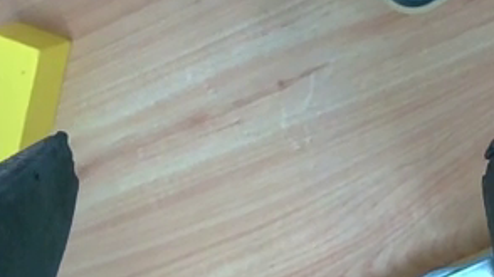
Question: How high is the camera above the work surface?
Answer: about 263 mm

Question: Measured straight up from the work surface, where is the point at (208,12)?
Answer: about 0 mm

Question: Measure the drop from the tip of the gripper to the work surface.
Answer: about 123 mm

